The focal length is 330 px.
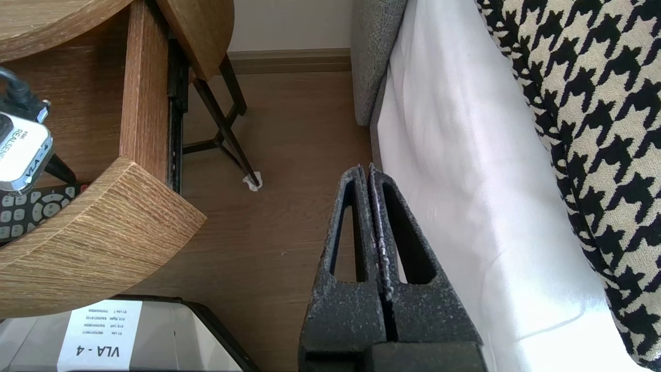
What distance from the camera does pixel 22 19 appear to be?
24.6cm

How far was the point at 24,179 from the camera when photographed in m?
0.163

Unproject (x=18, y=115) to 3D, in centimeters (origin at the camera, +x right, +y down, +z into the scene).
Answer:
(-15.9, -3.6, 16.8)

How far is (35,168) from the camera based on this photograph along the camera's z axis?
16.9cm

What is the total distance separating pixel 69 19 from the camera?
248 millimetres

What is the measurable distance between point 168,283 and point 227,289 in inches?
5.70

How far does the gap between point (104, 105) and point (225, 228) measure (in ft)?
1.751

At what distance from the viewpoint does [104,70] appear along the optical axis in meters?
0.331

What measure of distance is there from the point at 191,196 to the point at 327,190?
353 mm

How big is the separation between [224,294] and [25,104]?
66.4 centimetres

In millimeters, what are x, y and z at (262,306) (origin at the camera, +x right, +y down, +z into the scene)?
(-157, 265, 747)

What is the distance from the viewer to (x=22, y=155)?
6.36 inches

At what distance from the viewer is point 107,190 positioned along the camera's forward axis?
180 millimetres

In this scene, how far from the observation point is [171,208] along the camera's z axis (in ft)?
0.758

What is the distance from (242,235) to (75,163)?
1.730ft

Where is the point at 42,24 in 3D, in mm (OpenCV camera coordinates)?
(-213, -120, 244)

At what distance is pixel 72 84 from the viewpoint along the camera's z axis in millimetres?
328

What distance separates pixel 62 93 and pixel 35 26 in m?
0.100
